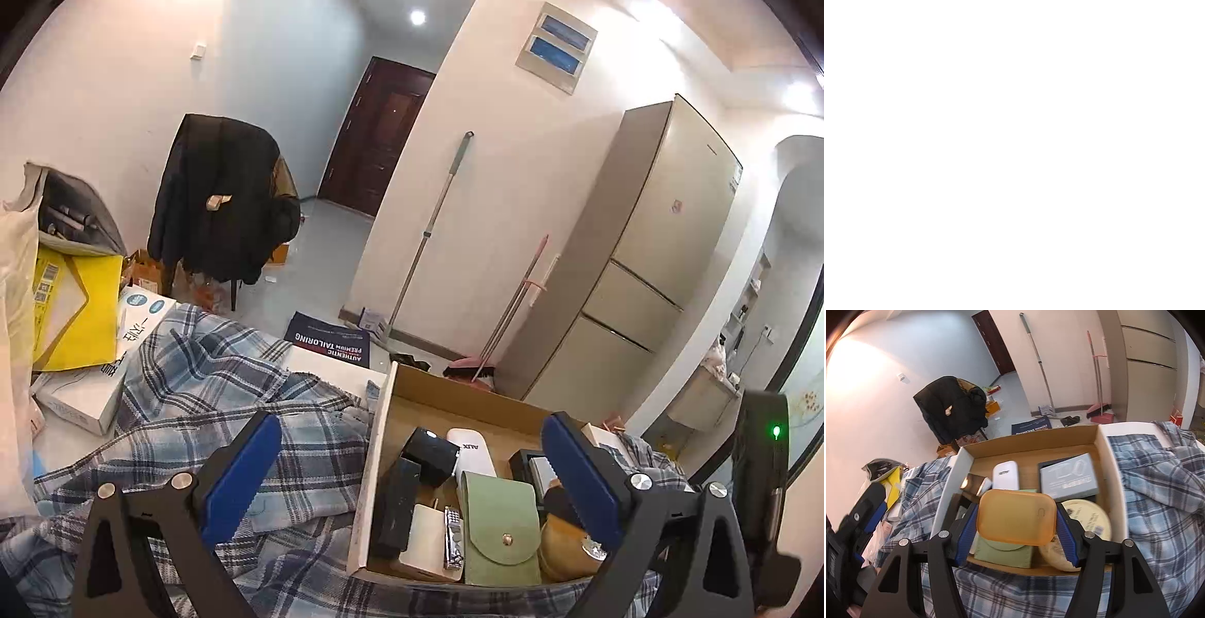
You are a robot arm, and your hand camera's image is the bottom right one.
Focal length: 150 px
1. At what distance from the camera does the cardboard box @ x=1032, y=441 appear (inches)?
Around 8.9 in
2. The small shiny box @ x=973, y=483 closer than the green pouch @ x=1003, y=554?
No
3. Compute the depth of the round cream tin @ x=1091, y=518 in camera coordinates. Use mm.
Around 112 mm
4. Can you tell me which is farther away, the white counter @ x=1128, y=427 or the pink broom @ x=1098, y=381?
The pink broom
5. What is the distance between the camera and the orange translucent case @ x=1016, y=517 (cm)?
Around 10.3 cm
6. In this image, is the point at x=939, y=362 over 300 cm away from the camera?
No
